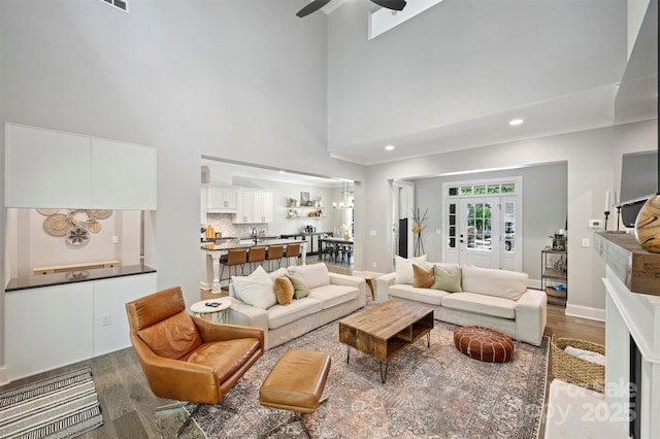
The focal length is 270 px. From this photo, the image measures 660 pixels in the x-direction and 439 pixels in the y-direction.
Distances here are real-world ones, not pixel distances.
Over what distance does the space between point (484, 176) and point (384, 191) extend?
2332mm

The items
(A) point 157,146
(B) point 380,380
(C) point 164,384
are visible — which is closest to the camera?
(C) point 164,384

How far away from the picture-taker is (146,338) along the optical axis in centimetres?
220

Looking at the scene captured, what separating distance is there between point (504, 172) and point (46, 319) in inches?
309

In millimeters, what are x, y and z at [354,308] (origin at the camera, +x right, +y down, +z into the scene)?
(390, 1435, 4422)

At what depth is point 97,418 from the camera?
2119 mm

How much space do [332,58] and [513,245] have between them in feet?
18.4

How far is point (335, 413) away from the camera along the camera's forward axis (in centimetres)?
214

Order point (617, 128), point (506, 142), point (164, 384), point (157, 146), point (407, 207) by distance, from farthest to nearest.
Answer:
point (407, 207)
point (506, 142)
point (157, 146)
point (164, 384)
point (617, 128)

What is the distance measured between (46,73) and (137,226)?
3.18 meters

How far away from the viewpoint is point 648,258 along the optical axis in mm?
678

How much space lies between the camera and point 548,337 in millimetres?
3457

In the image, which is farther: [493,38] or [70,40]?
[493,38]

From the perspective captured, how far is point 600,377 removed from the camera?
2.33 meters

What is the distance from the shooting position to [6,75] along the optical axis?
8.58ft

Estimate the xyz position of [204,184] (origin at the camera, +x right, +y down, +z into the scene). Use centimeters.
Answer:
(-335, -92, 735)

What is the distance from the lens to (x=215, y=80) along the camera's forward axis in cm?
410

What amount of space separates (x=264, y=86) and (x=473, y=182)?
202 inches

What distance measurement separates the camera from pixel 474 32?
147 inches

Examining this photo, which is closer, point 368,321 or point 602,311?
point 368,321

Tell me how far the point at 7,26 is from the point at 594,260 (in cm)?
752

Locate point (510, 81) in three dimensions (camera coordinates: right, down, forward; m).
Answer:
(2.29, -1.74, 3.48)
